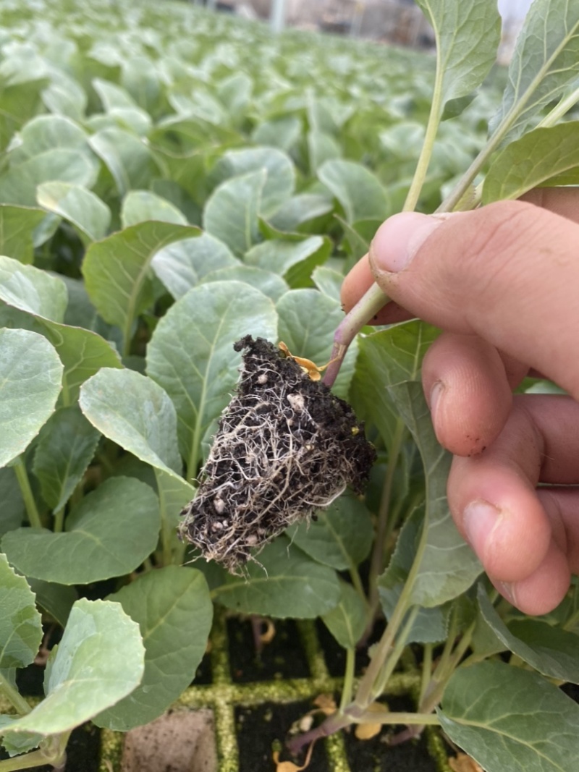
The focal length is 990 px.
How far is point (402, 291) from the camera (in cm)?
19.6
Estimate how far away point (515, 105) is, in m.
0.207
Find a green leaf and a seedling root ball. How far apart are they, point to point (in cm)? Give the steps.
Green leaf: at (439, 525), depth ≈ 22.1 cm
Seedling root ball: at (274, 458), depth ≈ 19.7 cm
Offset in the image plane ≈ 4.0 cm
Depth offset = 22.1 − 19.7 = 2.4 cm
Distance = √(offset in the image plane² + depth offset²) = √(4.0² + 2.4²) = 4.7 cm
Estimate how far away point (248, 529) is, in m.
0.197
